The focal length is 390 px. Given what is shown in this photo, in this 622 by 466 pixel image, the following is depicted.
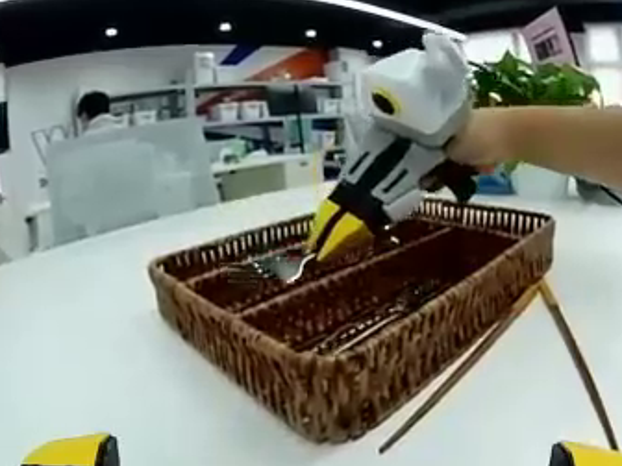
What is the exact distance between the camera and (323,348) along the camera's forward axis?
262mm

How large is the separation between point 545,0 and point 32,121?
20.722 feet

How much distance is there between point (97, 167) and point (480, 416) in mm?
1023

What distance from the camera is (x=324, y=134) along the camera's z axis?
4.248 meters

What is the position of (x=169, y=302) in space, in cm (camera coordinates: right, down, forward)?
(-11.8, 5.6, 30.7)

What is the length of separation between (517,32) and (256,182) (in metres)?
3.991

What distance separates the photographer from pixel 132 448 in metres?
0.173

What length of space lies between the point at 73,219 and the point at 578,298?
102.2cm

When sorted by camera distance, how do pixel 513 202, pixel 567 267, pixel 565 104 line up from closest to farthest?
1. pixel 567 267
2. pixel 565 104
3. pixel 513 202

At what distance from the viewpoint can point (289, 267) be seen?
32.5 centimetres

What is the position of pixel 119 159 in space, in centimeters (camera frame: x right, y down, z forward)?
(-51.2, -19.9, 94.8)

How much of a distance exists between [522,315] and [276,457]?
22.0cm

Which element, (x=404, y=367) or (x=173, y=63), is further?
(x=173, y=63)

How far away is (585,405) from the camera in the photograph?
0.519 ft

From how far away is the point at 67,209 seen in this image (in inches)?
33.82

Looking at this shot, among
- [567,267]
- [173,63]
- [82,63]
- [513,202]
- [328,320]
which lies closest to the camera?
[328,320]

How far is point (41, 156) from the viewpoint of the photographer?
4026 mm

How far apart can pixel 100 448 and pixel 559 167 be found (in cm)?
36.1

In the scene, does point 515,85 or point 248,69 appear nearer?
point 515,85

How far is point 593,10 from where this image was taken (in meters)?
3.267

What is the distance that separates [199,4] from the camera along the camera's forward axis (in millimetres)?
4093

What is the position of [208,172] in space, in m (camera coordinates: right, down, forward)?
(-0.287, -0.169, 1.063)

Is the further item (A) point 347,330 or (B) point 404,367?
(A) point 347,330
